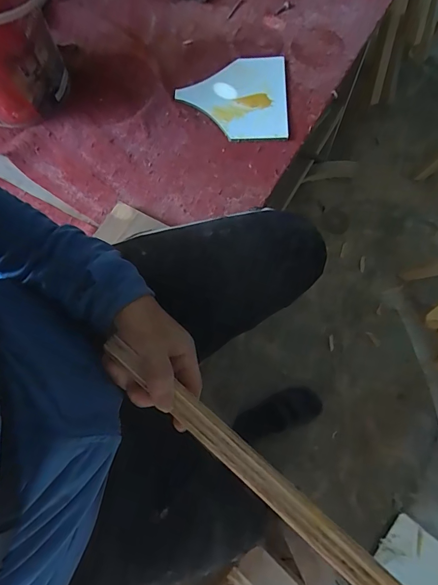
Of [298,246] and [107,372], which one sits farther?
[298,246]

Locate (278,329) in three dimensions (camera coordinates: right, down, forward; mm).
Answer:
(196, 120, 1300)

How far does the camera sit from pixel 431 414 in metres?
1.176

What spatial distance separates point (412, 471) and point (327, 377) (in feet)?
1.065

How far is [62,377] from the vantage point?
13.22 inches

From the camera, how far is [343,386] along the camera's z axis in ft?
4.042

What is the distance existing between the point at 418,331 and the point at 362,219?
422 millimetres

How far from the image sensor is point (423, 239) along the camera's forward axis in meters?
1.351

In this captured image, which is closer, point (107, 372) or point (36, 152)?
point (107, 372)

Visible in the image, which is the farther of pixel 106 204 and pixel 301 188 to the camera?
pixel 301 188

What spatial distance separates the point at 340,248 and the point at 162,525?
1123 millimetres

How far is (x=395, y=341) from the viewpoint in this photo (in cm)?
129.7

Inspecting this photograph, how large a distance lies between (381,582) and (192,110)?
2.211 feet

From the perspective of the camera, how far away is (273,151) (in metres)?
0.650

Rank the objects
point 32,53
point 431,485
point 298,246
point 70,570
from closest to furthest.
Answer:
point 70,570
point 298,246
point 32,53
point 431,485

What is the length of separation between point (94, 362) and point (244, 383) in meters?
0.901

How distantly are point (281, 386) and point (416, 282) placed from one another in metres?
0.553

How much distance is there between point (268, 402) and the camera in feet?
3.933

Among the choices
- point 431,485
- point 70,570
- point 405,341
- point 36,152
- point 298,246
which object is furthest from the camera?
point 405,341

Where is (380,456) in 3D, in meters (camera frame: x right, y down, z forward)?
(0.459, 0.463, 1.143)

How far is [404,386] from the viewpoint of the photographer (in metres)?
1.207

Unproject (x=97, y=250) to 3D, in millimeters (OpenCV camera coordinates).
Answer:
(-123, -43, 386)

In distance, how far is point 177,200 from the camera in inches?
24.60
